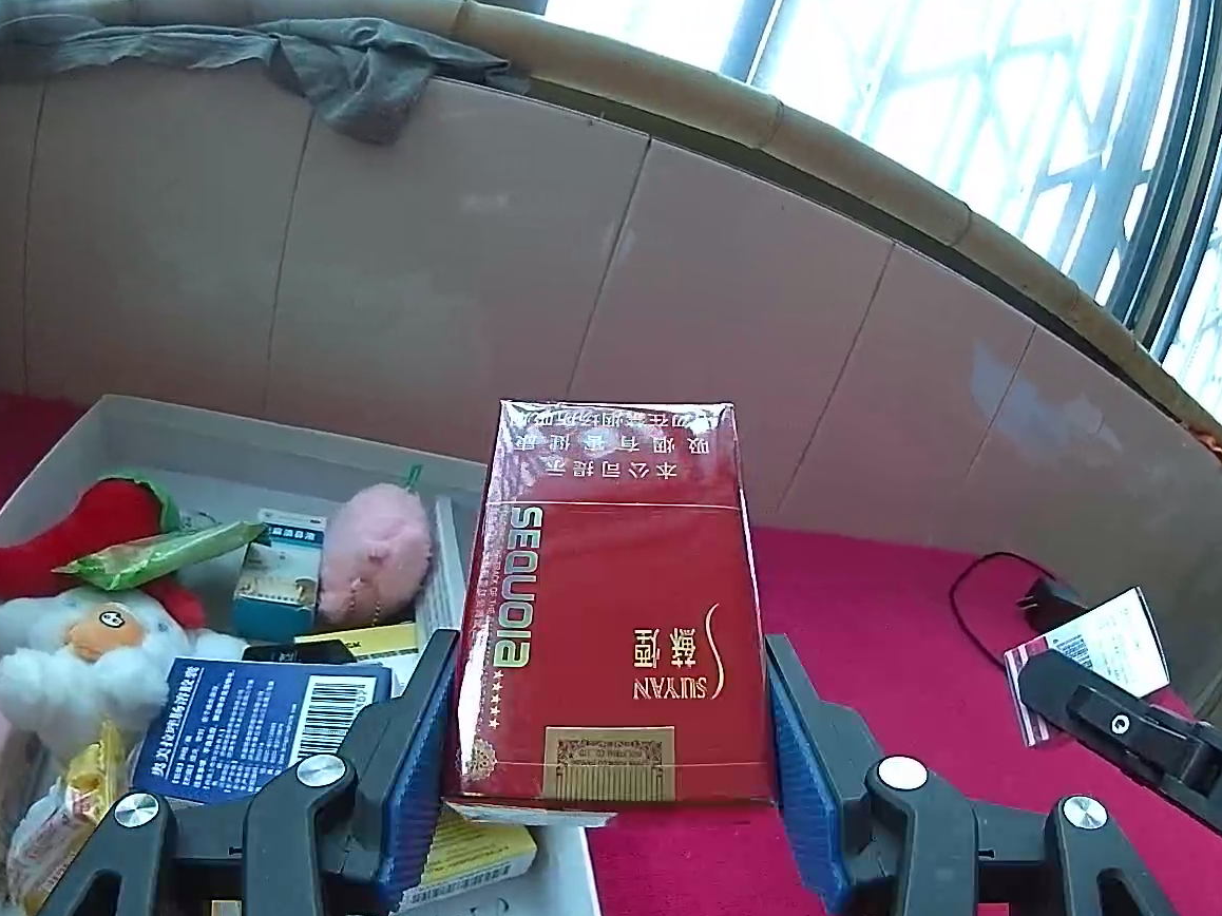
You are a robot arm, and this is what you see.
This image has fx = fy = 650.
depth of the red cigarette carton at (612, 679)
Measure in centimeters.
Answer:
Roughly 10.1 cm
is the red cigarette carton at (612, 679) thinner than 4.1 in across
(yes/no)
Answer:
Yes
